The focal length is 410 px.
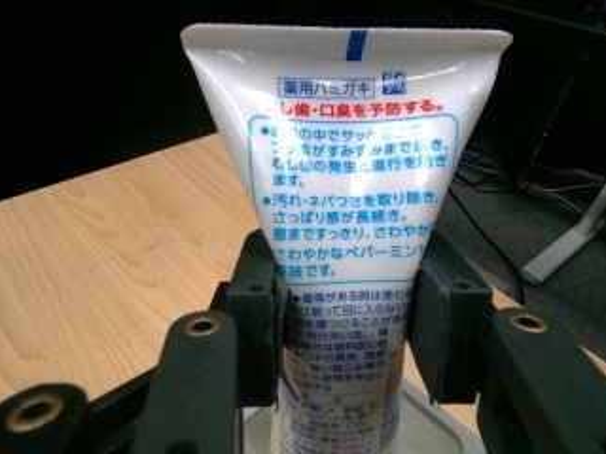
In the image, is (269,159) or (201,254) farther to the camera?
(201,254)

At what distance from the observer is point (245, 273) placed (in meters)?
0.078

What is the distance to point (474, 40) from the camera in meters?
0.073

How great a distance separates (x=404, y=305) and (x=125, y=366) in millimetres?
284

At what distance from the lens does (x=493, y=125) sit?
1953 mm

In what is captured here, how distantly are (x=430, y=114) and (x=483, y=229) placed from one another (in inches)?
65.55

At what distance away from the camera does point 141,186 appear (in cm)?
47.3

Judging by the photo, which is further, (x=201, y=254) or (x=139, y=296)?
(x=201, y=254)

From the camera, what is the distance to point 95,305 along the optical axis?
34.5cm

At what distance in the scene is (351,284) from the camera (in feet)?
0.266

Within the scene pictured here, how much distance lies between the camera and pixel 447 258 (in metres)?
0.083

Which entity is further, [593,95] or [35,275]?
[593,95]

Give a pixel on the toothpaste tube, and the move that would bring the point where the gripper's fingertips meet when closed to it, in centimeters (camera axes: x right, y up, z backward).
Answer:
[353, 190], offset (-0.1, 1.3, 3.6)

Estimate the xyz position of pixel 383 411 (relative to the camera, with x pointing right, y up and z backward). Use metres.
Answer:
(0.018, -0.042, -0.092)

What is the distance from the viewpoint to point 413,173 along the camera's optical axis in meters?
0.077

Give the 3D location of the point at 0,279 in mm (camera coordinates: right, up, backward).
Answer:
(-264, -46, -361)

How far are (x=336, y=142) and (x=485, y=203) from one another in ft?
5.994

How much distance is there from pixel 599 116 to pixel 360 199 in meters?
2.125
